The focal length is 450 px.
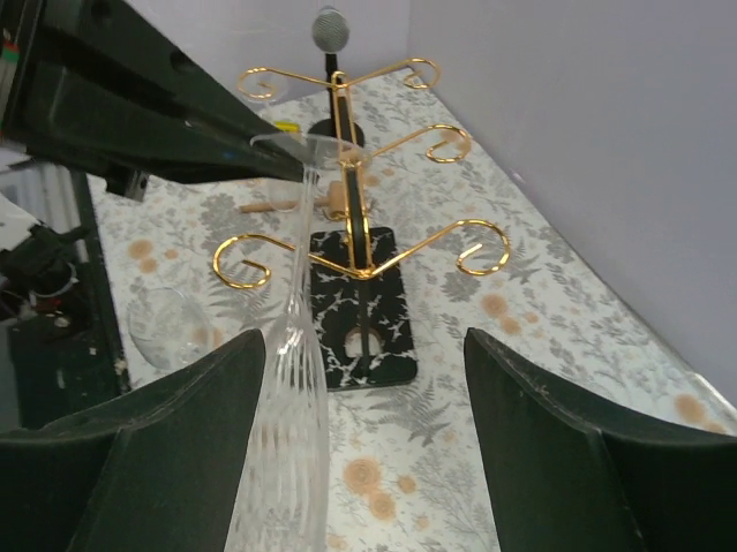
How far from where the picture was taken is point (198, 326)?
65.6cm

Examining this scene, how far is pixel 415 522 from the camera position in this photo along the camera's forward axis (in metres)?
0.527

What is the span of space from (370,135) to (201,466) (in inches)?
34.08

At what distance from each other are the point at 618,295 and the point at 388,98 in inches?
23.47

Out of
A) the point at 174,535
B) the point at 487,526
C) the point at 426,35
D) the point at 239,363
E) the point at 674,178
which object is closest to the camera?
the point at 174,535

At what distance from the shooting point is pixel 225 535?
109 mm

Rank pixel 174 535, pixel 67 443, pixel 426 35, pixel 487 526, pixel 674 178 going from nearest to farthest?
pixel 67 443
pixel 174 535
pixel 487 526
pixel 674 178
pixel 426 35

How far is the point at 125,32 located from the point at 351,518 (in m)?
0.528

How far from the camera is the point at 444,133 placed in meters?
0.905

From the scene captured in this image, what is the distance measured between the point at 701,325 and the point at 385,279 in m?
0.440

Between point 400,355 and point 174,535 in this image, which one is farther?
point 400,355

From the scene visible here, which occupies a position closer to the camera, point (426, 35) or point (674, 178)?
point (674, 178)

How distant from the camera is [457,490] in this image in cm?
54.7

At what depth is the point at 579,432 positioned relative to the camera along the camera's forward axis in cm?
6.9

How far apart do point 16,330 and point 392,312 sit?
553 millimetres

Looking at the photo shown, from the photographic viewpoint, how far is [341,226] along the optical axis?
768 millimetres

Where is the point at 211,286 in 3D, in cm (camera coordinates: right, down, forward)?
(-24.3, 1.6, 70.2)

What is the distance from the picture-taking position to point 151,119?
0.587 feet

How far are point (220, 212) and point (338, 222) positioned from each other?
8.10 inches

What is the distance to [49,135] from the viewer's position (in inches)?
6.13

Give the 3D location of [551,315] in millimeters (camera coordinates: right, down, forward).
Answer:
(277, 59, 682)

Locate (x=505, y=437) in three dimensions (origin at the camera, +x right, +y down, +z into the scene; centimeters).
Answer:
(3.2, 3.8, 10.6)

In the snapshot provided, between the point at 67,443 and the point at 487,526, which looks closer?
the point at 67,443
